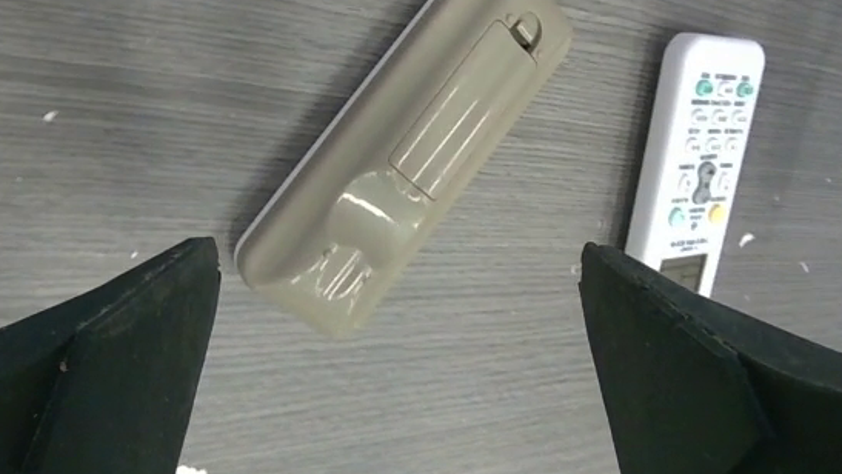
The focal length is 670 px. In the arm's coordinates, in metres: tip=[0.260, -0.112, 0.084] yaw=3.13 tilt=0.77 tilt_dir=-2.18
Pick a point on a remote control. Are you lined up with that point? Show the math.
Remote control: at (710, 77)
Where the gripper would land, going straight down: (305, 195)
Offset right in the image ≈ 0.164 m
Offset up in the image ≈ 0.027 m
Image right, in the arm's axes = (cos(yaw), sin(yaw)) = (cos(3.13), sin(3.13)) = (-1.000, 0.012)
Image up, in the arm's axes = (-sin(yaw), cos(yaw)) = (-0.012, -1.000)
Move = offset right · image right + offset up · image up = 0.164 · (-1.000, 0.012) + 0.027 · (-0.012, -1.000) = (-0.164, -0.025) m
New position = tip + move = (0.260, -0.112) + (-0.164, -0.025) = (0.096, -0.137) m
Distance to move = √((-0.164)² + (-0.025)²) = 0.166 m
Lined up (within 0.02 m)? 0.166 ≥ 0.02, so no
